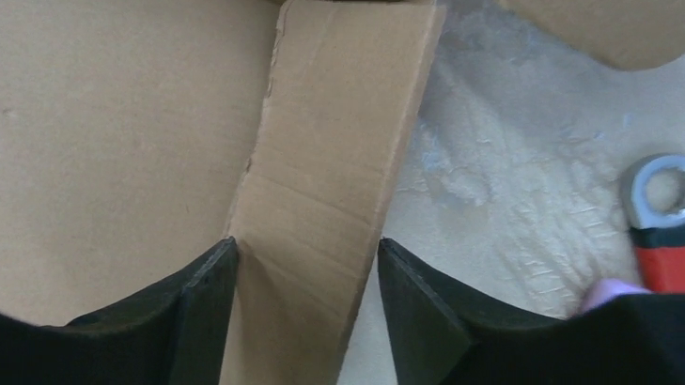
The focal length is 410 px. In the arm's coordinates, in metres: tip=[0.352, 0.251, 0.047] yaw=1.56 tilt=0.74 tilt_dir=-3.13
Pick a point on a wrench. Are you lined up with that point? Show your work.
Wrench: at (670, 238)
Spot straight below the gripper: (307, 237)
Error right in the image ~ 0.146 m
Error up in the image ~ -0.004 m
Image right, in the arm's axes = (cos(yaw), sin(yaw)) = (cos(1.56), sin(1.56)) = (0.011, 1.000)
Image up, in the arm's axes = (-sin(yaw), cos(yaw)) = (-1.000, 0.011)
Move = error right * image right + error up * image up = 0.146 * (0.011, 1.000) + (-0.004) * (-1.000, 0.011) = (0.006, 0.146) m
Target = tip + move = (0.352, 0.251) + (0.006, 0.146) = (0.358, 0.397) m
Distance to move = sqrt(0.006**2 + 0.146**2) = 0.146 m
Lined up (within 0.02 m)? 0.146 >= 0.02, so no
